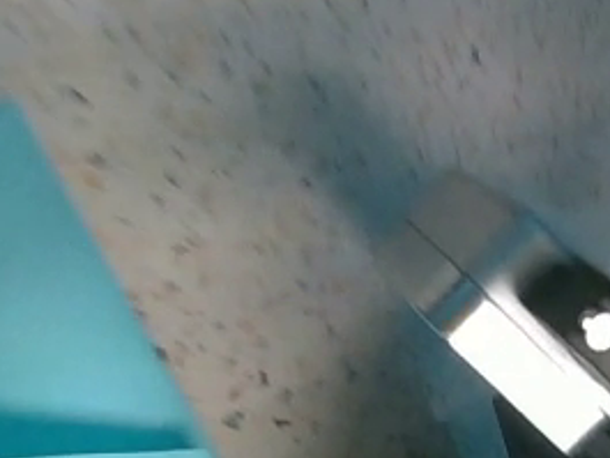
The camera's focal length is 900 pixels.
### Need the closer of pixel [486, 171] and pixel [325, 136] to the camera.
The closer one is pixel [325, 136].

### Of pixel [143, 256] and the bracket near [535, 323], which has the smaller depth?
It's the bracket near [535, 323].

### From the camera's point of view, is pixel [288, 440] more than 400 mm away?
no

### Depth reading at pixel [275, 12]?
180 mm from the camera.

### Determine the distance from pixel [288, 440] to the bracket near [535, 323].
Roughly 68 mm in a straight line.

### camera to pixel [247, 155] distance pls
Its depth is about 175 mm.

